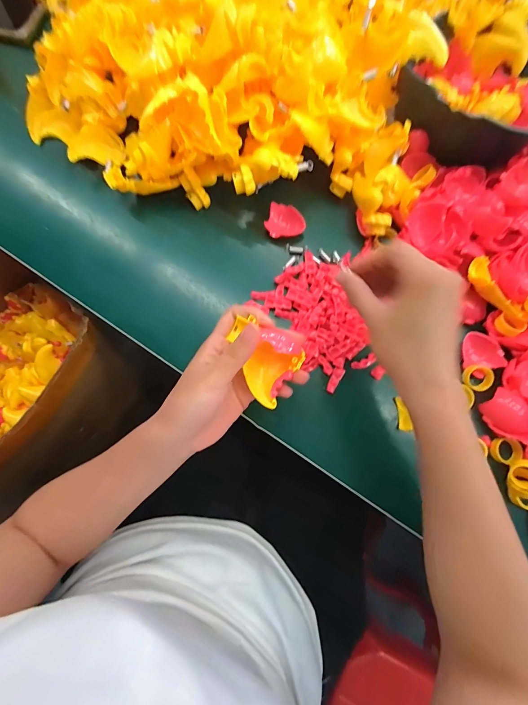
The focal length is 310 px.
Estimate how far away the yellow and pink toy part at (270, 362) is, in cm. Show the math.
Edges: (231, 328), (300, 368)
Real size ≈ 7.0 cm
Size in the image = √((300 - 231)² + (368 - 328)²) = 80 px
Distance from the camera = focal length · real size / size in the image = 310 · 7.0 / 80 = 27.1 cm
